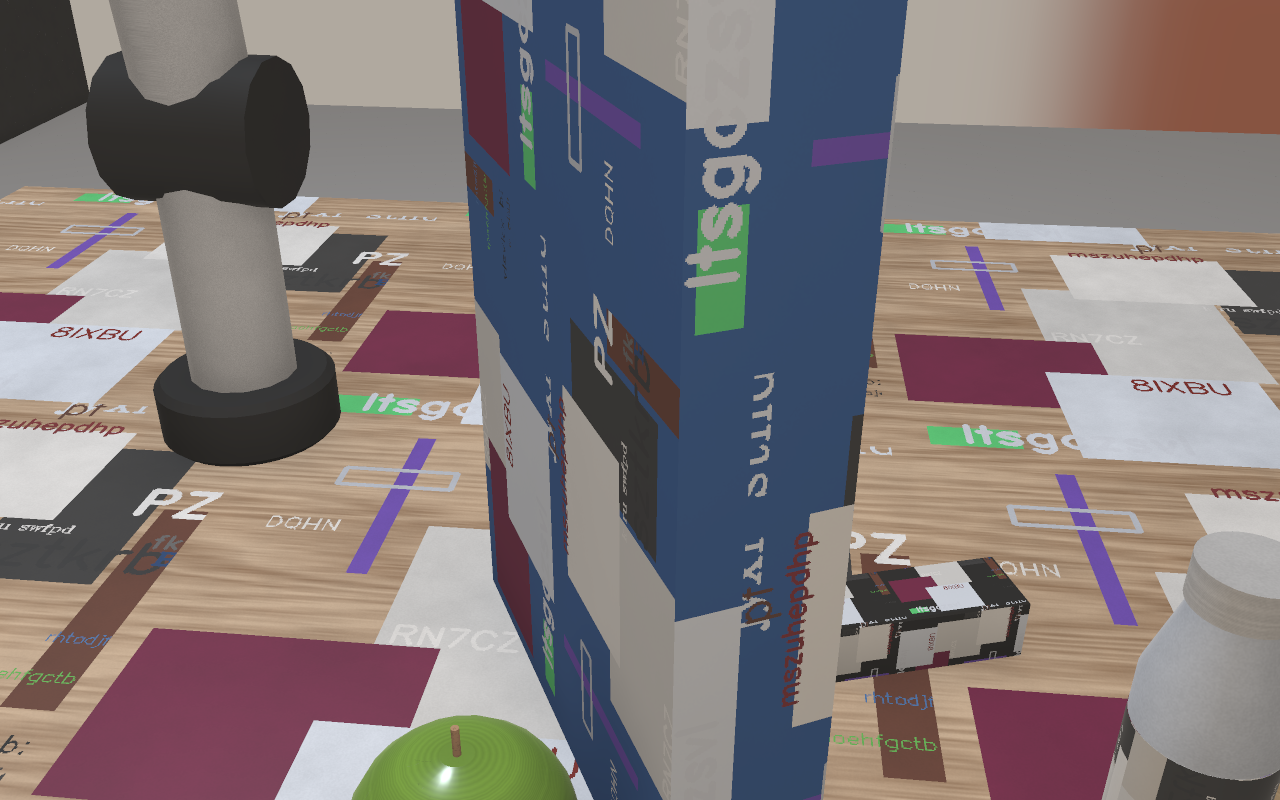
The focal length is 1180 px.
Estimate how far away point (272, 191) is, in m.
0.565
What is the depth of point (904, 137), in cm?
443.7
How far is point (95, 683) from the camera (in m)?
0.466
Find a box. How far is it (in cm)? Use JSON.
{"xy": [929, 618], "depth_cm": 46.2}
